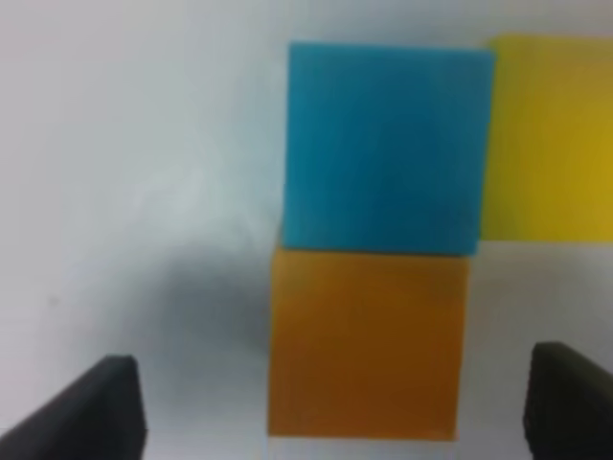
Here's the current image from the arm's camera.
From where the camera stands, is the blue cube @ (384, 149) or the spot at pixel (181, 224) closer?
blue cube @ (384, 149)
Pick the farther one: the spot at pixel (218, 326) or the yellow cube @ (550, 138).
spot at pixel (218, 326)
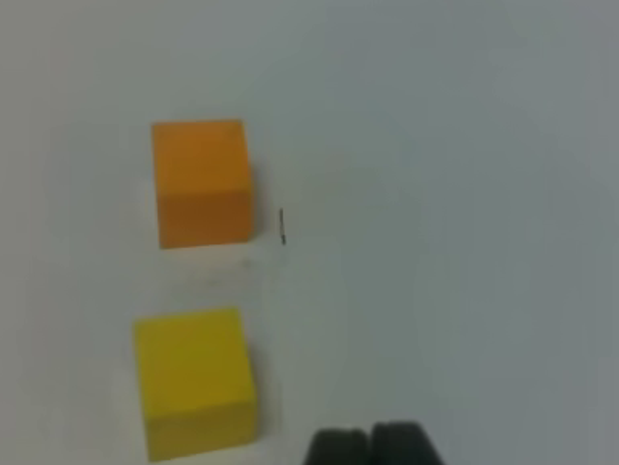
From where the camera stands, is the orange cube @ (201, 181) or the yellow cube @ (193, 382) closer?
yellow cube
